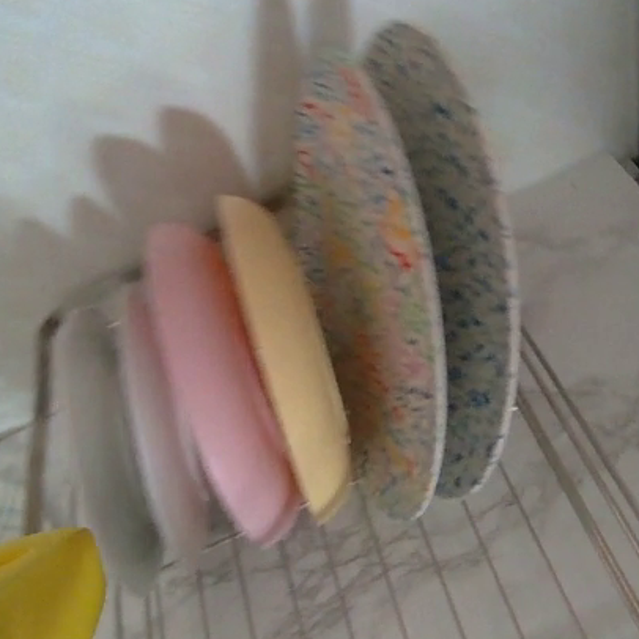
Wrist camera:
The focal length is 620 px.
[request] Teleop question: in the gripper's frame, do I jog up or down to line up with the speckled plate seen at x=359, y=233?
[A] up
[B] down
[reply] [B] down
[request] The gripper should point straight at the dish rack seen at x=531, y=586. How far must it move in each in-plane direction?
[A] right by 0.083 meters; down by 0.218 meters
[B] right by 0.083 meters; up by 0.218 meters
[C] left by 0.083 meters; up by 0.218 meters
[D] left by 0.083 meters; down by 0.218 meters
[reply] [A] right by 0.083 meters; down by 0.218 meters
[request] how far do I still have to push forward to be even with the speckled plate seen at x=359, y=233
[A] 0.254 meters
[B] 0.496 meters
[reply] [A] 0.254 meters
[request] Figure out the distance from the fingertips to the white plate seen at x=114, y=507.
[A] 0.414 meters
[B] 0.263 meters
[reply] [B] 0.263 meters
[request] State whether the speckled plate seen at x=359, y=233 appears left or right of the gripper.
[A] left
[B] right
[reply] [A] left
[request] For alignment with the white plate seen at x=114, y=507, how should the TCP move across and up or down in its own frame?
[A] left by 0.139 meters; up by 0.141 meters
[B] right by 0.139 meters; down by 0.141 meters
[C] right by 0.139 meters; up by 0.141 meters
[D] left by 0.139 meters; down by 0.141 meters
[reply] [D] left by 0.139 meters; down by 0.141 meters
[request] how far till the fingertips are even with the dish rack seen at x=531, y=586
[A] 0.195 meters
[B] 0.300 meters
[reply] [A] 0.195 meters
